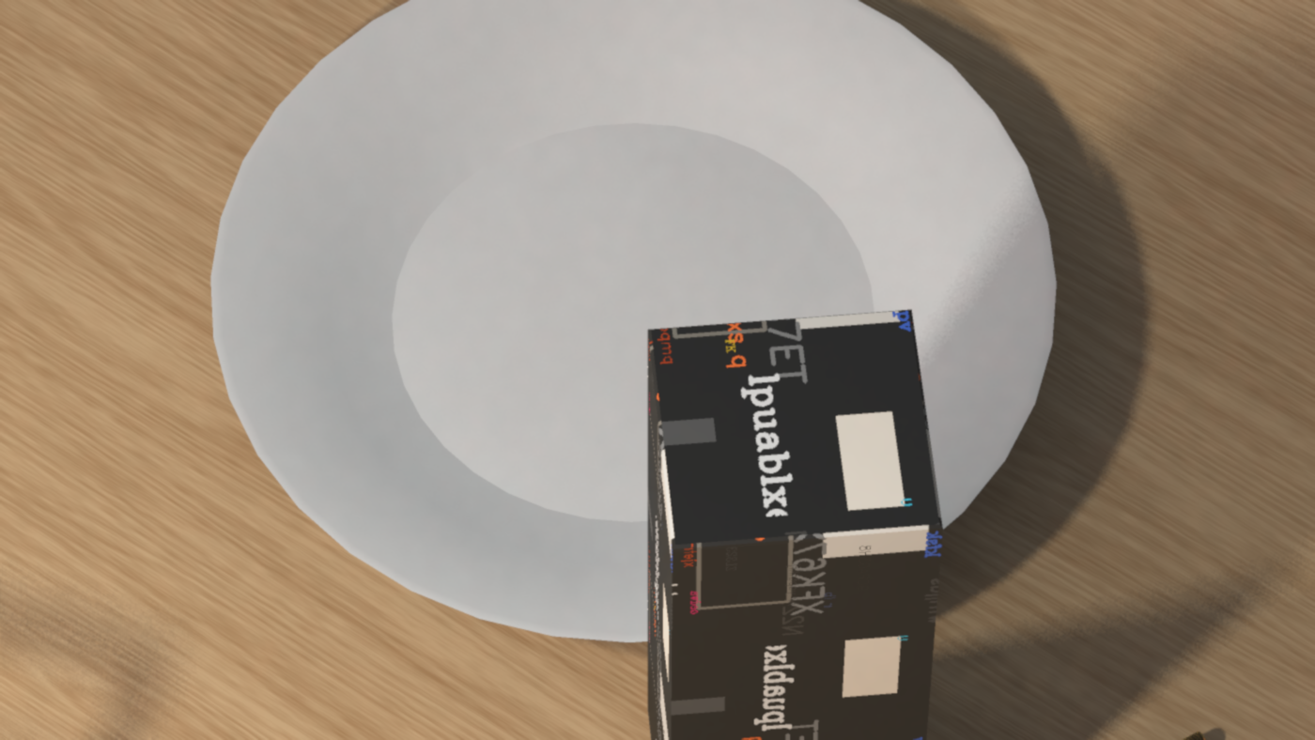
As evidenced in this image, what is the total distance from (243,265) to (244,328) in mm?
23

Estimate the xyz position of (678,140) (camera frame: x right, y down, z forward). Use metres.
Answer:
(0.007, -0.072, 1.856)

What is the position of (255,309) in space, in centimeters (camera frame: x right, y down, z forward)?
(-12.2, -1.8, 180.0)

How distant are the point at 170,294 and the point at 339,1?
0.124m

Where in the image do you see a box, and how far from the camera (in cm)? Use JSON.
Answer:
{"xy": [791, 531], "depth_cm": 154.2}

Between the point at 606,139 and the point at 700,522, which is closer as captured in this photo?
the point at 700,522

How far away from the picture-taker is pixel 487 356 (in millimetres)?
1810

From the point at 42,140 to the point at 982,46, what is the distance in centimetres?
30.0

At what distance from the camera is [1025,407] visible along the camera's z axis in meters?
1.776

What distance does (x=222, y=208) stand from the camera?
184.6cm

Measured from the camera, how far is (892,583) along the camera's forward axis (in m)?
1.564

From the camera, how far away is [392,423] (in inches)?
70.58

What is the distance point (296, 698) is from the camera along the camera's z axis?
174.7 cm

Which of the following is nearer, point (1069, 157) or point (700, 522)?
point (700, 522)

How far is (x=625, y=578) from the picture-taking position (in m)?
1.755

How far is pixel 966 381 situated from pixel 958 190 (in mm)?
71

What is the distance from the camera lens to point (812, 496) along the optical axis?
1.548 meters
